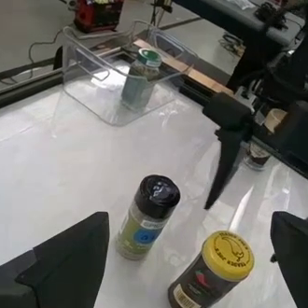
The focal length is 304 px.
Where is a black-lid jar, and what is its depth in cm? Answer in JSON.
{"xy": [150, 215], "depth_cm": 30.8}
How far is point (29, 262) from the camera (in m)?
0.067
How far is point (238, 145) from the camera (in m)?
0.271
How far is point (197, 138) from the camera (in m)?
0.611
